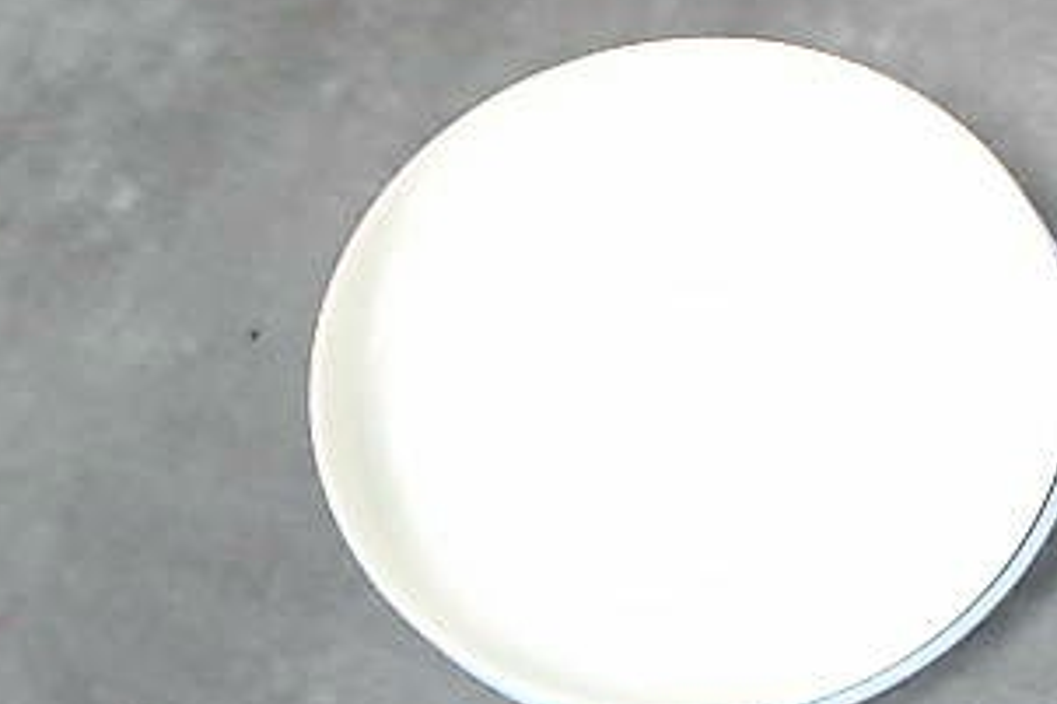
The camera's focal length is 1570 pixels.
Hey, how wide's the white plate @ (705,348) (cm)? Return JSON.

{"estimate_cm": 20}

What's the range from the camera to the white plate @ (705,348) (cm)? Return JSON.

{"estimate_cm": 45}

